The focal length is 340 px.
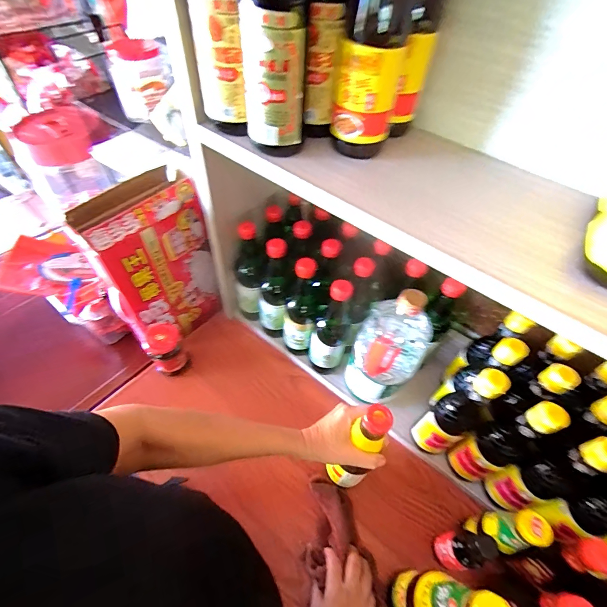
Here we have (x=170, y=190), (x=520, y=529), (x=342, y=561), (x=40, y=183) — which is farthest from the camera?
(x=40, y=183)

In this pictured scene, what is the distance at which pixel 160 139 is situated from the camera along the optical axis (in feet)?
2.12

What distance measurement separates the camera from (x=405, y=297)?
49.0 centimetres

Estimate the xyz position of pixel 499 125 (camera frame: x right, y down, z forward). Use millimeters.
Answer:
(253, -230, 436)

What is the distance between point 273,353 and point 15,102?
1.70 metres

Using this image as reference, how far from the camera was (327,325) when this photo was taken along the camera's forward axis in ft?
2.00

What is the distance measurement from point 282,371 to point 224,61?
22.31 inches

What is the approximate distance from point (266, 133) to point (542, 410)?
0.49 metres

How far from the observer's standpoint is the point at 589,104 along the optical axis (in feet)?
1.25

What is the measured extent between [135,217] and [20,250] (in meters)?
0.53

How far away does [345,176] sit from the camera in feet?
1.32

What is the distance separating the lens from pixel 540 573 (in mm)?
482

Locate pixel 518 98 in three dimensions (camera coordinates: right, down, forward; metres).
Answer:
(0.264, -0.252, 0.414)

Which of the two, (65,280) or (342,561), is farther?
(65,280)

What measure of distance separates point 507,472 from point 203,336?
24.92 inches

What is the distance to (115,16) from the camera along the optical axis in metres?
0.98

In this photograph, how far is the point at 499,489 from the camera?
548 mm

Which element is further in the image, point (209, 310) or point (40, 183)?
point (40, 183)

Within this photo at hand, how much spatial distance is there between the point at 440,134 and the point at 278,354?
51.4 cm

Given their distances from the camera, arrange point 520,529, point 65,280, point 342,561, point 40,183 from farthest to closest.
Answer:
point 40,183 → point 65,280 → point 342,561 → point 520,529

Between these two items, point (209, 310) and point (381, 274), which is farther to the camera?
point (209, 310)

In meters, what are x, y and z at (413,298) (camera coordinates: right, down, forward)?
(0.159, -0.007, 0.487)

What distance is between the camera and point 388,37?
1.136 ft
